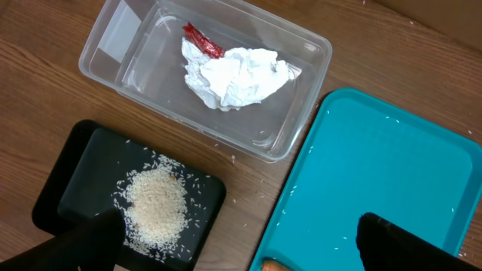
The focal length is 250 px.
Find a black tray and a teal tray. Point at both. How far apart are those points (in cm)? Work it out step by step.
Black tray: at (99, 156), depth ~ 42.3 cm
Teal tray: at (385, 165), depth ~ 42.3 cm
Offset across the image ~ 49.8 cm
Depth offset = 42.3 - 42.3 = 0.0 cm
Straight-line distance = sqrt(offset across the image**2 + depth offset**2) = sqrt(49.8**2 + 0.0**2) = 49.8 cm
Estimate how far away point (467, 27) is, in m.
0.408
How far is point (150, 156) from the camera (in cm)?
42.4
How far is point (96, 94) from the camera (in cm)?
43.6
